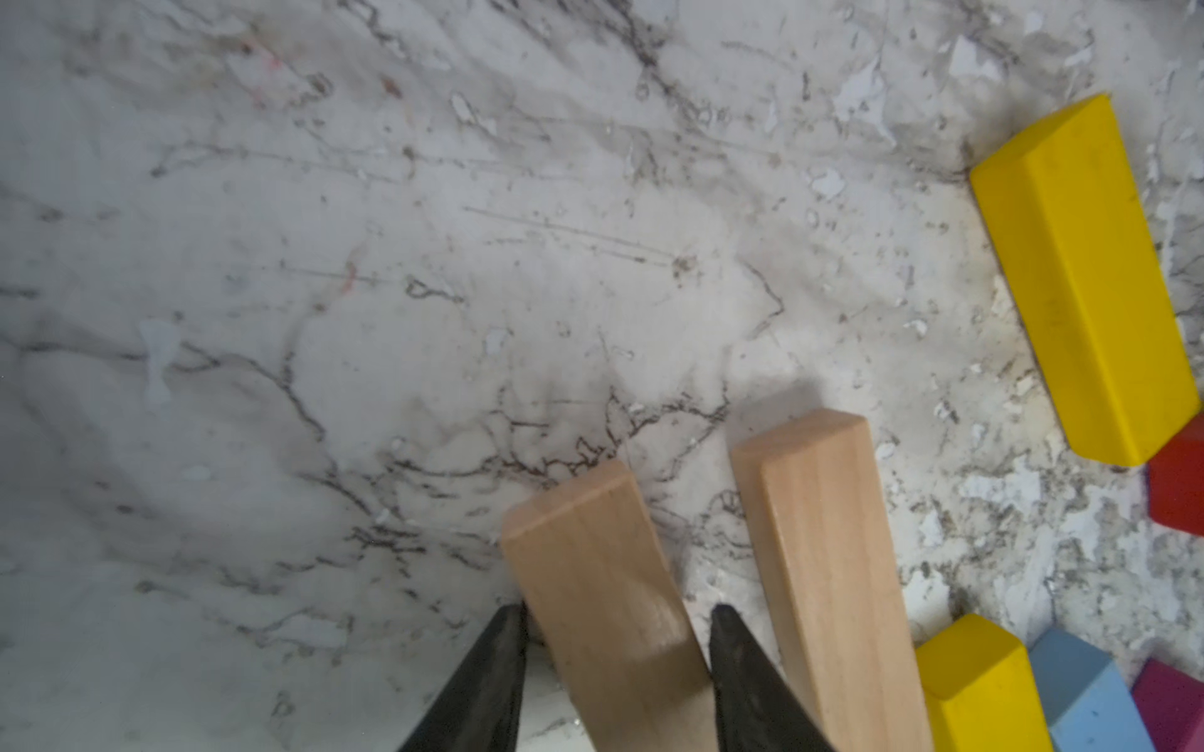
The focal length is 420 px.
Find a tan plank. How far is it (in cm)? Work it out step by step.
Position in the image: (579, 539)
Edge pixels: (550, 651), (680, 598)
Span in pixels = √((680 - 550)² + (651 - 598)²) = 140 px
True span ≈ 2.7 cm
Distance = focal length × true span / span in pixels = 420 × 2.7 / 140 = 8.1 cm
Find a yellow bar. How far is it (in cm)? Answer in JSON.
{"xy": [1055, 189], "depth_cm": 10.3}
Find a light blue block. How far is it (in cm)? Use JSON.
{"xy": [1093, 719], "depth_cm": 12.5}
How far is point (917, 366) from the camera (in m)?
0.12
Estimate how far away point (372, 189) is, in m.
0.08
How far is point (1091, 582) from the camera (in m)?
0.14
